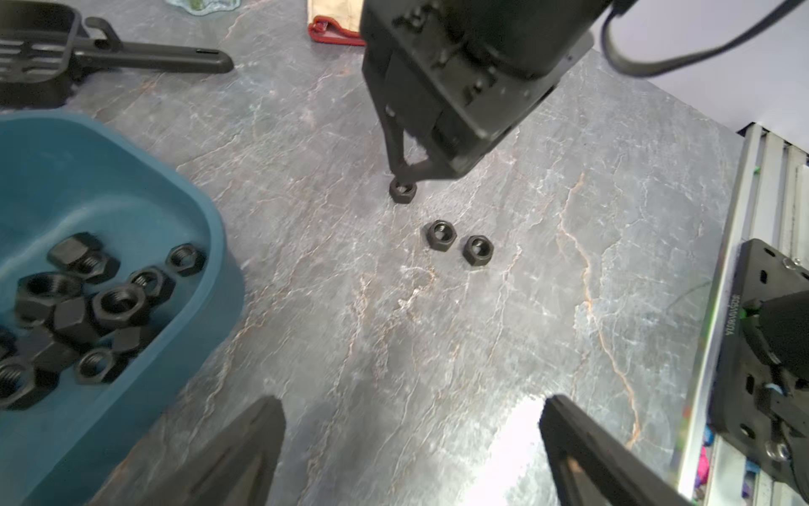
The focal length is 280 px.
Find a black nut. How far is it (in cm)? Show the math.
Position in the image: (478, 248)
Edges: (467, 261), (489, 239)
Size in pixels = sqrt((489 - 467)^2 + (261 - 239)^2) = 31 px
Real size: about 2.4 cm
Depth = focal length * real size / size in pixels = 280 * 2.4 / 31 = 21.7 cm
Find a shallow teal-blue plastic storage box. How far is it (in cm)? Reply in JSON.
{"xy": [80, 181], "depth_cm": 18.7}
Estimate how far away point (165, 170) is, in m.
0.151
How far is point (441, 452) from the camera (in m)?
0.172
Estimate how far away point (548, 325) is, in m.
0.216
